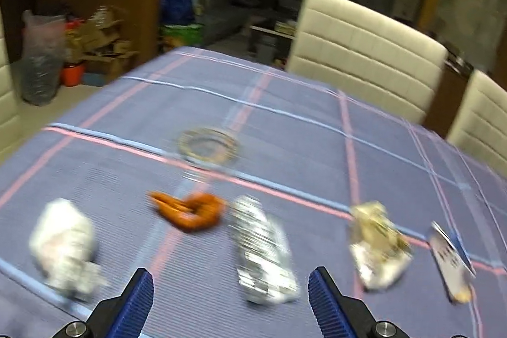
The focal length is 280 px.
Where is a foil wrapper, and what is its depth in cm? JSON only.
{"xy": [262, 260], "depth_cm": 18.0}
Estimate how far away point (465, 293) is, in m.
0.202
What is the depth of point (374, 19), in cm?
51.5
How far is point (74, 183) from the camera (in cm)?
22.4
